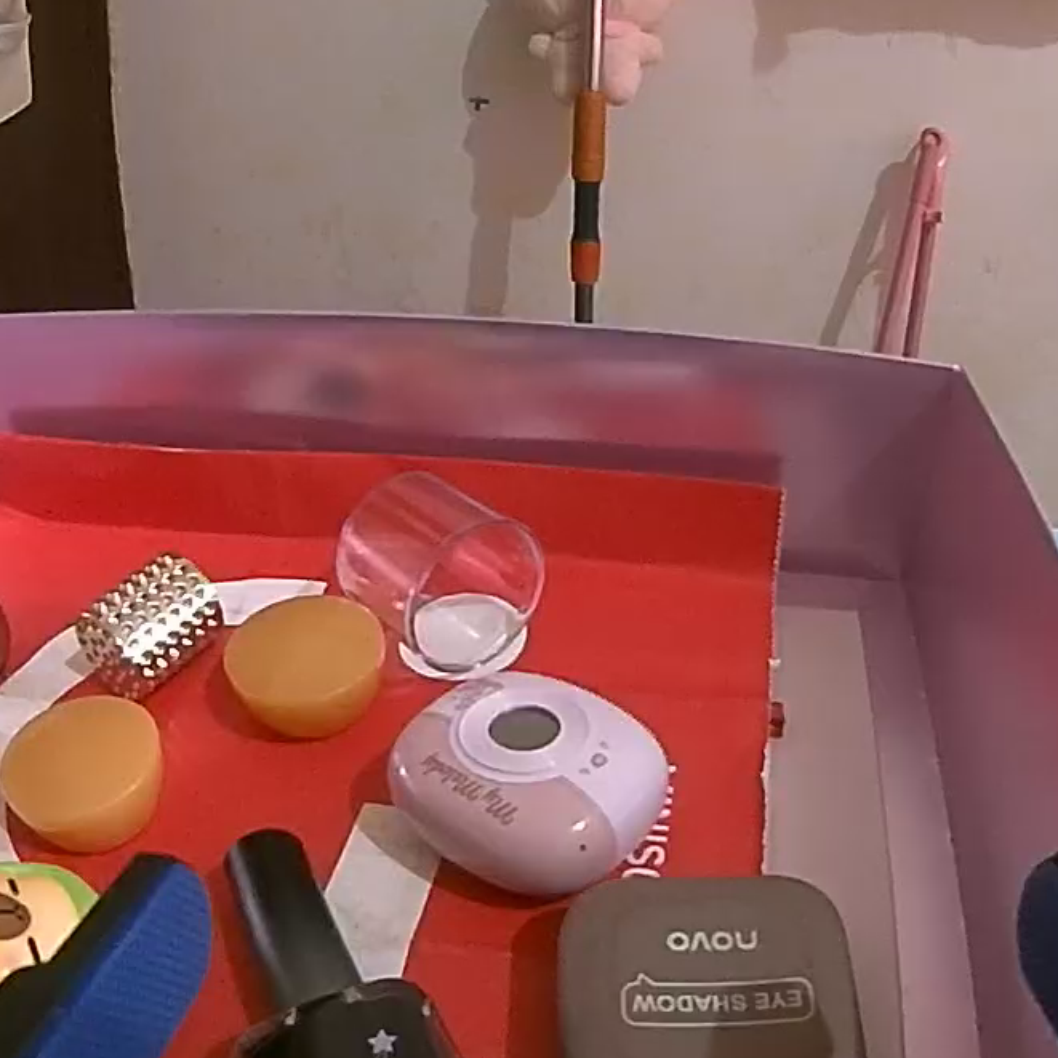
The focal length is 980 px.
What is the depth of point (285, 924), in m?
0.155
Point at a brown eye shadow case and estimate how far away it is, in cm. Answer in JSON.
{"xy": [711, 1012], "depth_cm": 13.9}
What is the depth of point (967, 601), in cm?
21.1
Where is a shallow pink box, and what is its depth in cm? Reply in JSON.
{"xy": [993, 620], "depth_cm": 19.3}
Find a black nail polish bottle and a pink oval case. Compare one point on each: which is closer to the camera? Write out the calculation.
Black nail polish bottle: at (352, 1053), depth ≈ 13.0 cm
Pink oval case: at (530, 780), depth ≈ 17.3 cm
Comparison: 13.0 < 17.3
Closer to the camera: black nail polish bottle
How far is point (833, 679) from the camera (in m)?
0.239
